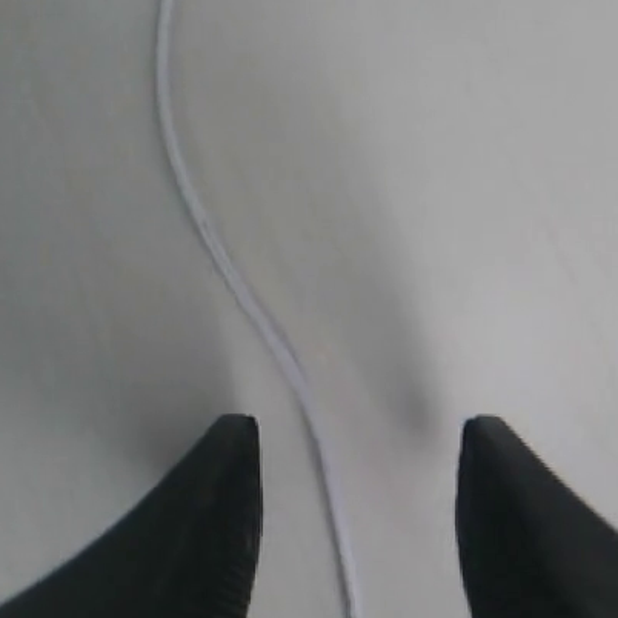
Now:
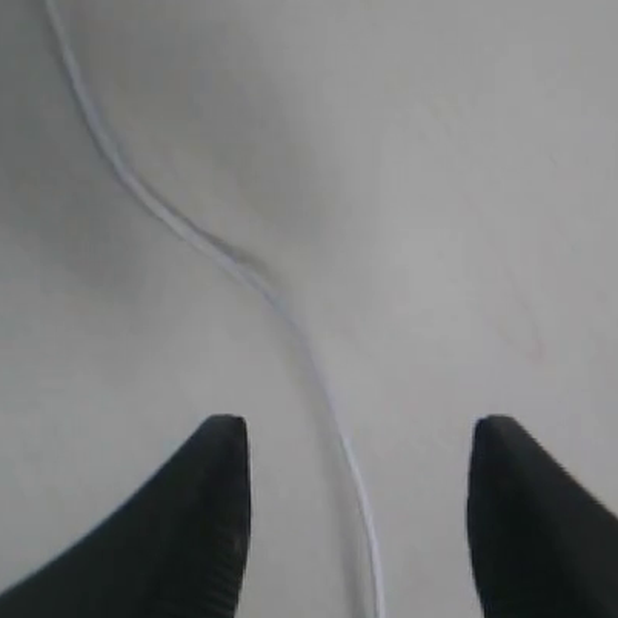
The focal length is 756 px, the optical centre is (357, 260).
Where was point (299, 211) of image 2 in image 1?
[376, 254]
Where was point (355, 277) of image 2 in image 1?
[432, 341]
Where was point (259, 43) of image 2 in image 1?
[355, 59]
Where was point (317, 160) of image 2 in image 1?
[404, 199]
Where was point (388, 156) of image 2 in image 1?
[484, 206]
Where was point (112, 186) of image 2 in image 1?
[168, 194]
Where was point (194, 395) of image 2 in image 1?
hidden
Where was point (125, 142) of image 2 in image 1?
[190, 146]
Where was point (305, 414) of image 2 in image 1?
[355, 498]
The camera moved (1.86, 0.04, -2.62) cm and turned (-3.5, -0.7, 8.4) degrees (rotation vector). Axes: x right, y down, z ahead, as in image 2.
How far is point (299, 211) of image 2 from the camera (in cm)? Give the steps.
Match in image 1: (376, 254)
Lens distortion: small
Corrected for the turn = (376, 254) rotated by (3.5, 0.7, -8.4) degrees = (381, 204)
Parallax in x = 381 - 299 = 82 px
Pixels from centre = 381 - 357 = 24 px
Depth = (focal length * move right - pixels from centre * move ahead) / parallax = (756 * 1.86 - 24 * (-2.62)) / 82 = (1406.16 - (-62.88)) / 82 = 1469.04 / 82 = 17.9 cm
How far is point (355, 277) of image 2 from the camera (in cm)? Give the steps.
Match in image 1: (432, 341)
Lens distortion: small
Corrected for the turn = (432, 341) rotated by (3.5, 0.7, -8.4) degrees = (449, 282)
Parallax in x = 449 - 355 = 94 px
Pixels from centre = 449 - 357 = 92 px
Depth = (focal length * move right - pixels from centre * move ahead) / parallax = (756 * 1.86 - 92 * (-2.62)) / 94 = (1406.16 - (-241.04)) / 94 = 1647.2 / 94 = 17.5 cm
